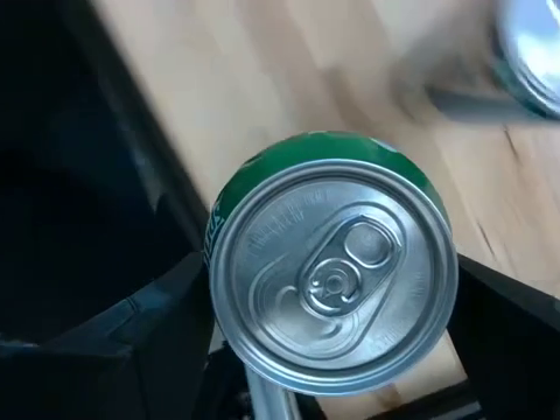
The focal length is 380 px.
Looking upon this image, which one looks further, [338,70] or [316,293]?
[338,70]

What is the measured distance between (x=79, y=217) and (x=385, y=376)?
239mm

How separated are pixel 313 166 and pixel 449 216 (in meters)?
0.177

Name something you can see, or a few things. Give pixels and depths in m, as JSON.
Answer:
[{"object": "green can", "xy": [331, 280], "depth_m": 0.092}]

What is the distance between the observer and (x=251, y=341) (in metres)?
0.095

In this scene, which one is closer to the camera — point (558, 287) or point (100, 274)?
point (558, 287)

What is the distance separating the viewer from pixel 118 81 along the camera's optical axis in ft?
0.795

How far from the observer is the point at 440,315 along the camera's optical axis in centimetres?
9.1

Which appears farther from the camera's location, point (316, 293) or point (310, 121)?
point (310, 121)

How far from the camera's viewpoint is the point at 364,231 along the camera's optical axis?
8.9 centimetres

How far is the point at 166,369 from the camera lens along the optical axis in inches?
2.84

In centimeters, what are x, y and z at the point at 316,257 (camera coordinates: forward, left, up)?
(9.1, -0.9, -1.1)

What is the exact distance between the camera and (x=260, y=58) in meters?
0.232

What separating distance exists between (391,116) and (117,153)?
17.6 centimetres

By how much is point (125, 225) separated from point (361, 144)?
0.694ft

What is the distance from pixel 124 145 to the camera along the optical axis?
0.821 ft

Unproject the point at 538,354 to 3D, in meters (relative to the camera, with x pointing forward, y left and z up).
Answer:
(0.065, -0.047, -0.026)

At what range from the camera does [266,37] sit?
0.750ft
